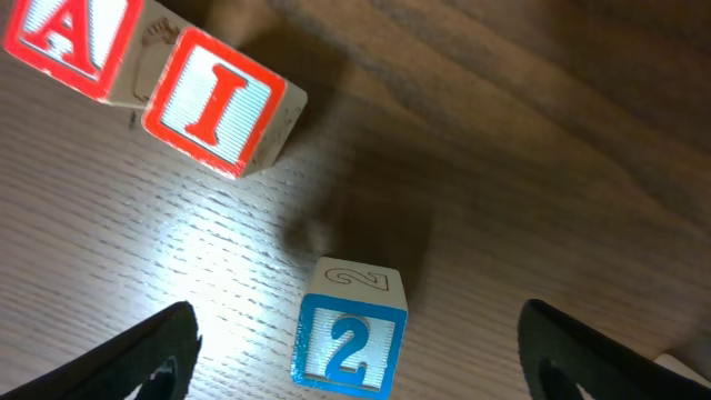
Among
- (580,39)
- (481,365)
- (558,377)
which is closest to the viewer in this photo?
(558,377)

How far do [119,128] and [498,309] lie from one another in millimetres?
148

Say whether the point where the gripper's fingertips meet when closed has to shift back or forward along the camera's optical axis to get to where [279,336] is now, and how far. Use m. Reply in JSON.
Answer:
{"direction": "forward", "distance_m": 0.040}

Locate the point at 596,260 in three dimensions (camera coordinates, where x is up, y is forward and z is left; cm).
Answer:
(-2.1, 12.4, -8.4)

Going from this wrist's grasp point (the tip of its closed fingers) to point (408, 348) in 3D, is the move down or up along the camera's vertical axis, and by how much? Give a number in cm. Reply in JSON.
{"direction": "down", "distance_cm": 2.0}

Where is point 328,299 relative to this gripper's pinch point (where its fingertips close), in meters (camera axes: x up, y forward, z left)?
(0.007, 0.004, 0.006)

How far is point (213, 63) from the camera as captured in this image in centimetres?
8.9

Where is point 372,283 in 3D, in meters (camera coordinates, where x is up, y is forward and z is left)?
(-0.026, 0.110, -0.006)

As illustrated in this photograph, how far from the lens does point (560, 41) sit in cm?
11.3

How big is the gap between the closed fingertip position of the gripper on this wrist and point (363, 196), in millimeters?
46

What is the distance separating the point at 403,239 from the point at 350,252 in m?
0.019

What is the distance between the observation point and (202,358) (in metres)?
0.137

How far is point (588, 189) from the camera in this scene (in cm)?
12.0

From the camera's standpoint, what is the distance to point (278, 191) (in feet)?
0.410

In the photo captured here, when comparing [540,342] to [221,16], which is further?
[221,16]

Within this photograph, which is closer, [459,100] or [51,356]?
[459,100]

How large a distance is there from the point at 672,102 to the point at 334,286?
122 millimetres

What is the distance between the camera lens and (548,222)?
0.401 feet

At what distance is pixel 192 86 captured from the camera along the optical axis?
0.297 ft

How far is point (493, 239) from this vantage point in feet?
0.407

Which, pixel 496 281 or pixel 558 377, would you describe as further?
pixel 496 281

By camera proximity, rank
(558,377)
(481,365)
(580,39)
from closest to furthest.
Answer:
(558,377) < (580,39) < (481,365)

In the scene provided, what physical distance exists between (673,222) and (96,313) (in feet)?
0.689

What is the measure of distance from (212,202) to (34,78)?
0.073m

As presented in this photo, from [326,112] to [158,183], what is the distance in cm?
6.5

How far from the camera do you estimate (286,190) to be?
4.91 inches

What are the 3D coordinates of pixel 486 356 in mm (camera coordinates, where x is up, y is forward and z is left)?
(-58, 132, -49)
